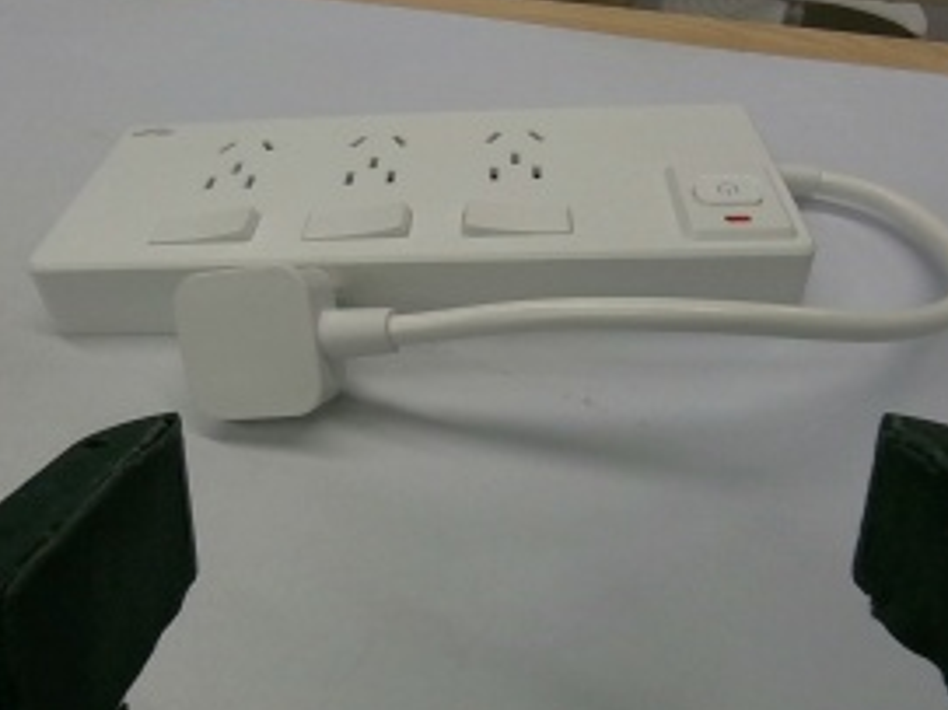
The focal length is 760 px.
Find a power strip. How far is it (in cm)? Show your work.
Location: (453, 208)
Edges: (52, 233), (793, 200)
Size in pixels = √((793 − 52)² + (233 − 200)²) = 742 px
Real size ≈ 21.0 cm
Depth = focal length × real size / size in pixels = 760 × 21.0 / 742 = 21.5 cm
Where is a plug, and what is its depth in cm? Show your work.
Location: (267, 334)
Edges: (279, 265), (291, 415)
Size in pixels = √((291 − 279)² + (415 − 265)²) = 150 px
Real size ≈ 3.5 cm
Depth = focal length × real size / size in pixels = 760 × 3.5 / 150 = 17.7 cm
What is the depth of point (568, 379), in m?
0.197
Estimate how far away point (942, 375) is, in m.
0.189
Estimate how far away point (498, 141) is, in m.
0.242
